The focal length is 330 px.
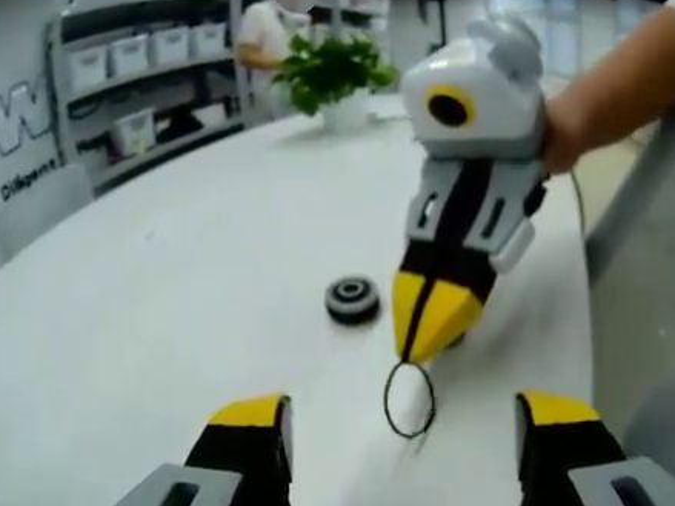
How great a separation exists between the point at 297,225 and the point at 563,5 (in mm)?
5465

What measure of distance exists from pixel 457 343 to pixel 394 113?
108.6 centimetres

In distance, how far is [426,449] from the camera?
0.151m

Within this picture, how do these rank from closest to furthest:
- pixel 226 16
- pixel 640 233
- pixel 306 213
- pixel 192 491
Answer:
pixel 192 491
pixel 640 233
pixel 306 213
pixel 226 16

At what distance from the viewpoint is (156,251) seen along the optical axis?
0.424 meters

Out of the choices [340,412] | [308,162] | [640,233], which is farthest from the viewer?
[308,162]

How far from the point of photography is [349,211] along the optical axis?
426 mm

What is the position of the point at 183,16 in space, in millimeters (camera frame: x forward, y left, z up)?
(1937, 1371, 1874)

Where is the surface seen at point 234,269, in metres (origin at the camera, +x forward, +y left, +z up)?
(0.345, 0.113, -0.018)

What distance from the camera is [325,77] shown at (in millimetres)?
793

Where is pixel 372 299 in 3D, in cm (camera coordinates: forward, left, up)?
(24.4, -2.6, -3.5)

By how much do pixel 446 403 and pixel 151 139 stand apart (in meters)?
2.497

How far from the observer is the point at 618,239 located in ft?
0.815

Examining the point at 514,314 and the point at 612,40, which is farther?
the point at 612,40

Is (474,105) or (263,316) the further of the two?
(263,316)

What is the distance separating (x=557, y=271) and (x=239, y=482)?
0.983 ft

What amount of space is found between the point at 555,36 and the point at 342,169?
508.8cm

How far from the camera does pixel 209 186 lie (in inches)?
25.60

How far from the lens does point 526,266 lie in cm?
26.7

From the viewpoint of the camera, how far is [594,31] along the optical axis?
2.788 metres

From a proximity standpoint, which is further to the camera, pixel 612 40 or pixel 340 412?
pixel 612 40

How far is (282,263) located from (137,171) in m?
2.427

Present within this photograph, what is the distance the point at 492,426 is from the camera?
0.152 meters
